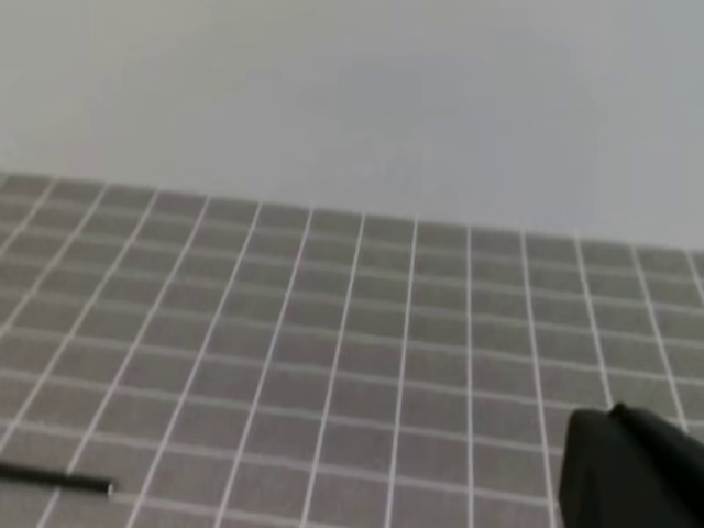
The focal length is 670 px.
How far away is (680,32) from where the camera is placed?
0.49 meters

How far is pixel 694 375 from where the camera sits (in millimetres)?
541

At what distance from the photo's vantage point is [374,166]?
1.997 ft

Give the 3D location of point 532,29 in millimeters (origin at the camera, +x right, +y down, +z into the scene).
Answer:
(144, -190, 503)

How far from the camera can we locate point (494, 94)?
54.0cm

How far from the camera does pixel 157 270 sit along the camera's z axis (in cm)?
60.8

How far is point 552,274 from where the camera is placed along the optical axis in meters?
0.62

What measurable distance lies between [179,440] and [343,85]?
0.31m

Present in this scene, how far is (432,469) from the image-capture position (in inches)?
18.25

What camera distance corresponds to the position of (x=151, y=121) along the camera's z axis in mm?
629

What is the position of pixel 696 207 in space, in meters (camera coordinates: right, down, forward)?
(0.307, -0.066, 0.581)

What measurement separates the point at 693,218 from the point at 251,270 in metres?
0.39

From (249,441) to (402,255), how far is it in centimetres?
24.9

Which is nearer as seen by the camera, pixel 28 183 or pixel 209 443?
pixel 209 443

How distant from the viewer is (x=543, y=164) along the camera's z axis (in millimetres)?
575

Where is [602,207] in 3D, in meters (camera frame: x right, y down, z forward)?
(0.232, -0.068, 0.595)

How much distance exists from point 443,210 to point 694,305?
0.24 meters

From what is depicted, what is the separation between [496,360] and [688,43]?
27.4 centimetres

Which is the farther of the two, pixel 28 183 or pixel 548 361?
pixel 28 183

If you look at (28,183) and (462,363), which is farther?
(28,183)

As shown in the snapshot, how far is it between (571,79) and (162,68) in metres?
0.34
